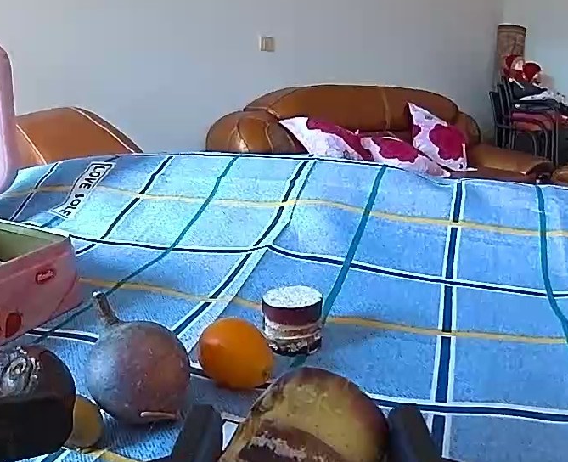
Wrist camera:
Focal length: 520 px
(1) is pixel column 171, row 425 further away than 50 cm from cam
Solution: no
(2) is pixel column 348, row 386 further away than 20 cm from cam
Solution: no
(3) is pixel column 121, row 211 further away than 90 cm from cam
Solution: no
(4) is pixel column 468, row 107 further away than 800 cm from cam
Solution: no
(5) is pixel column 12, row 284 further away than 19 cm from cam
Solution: yes
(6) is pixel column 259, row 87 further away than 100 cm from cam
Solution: yes
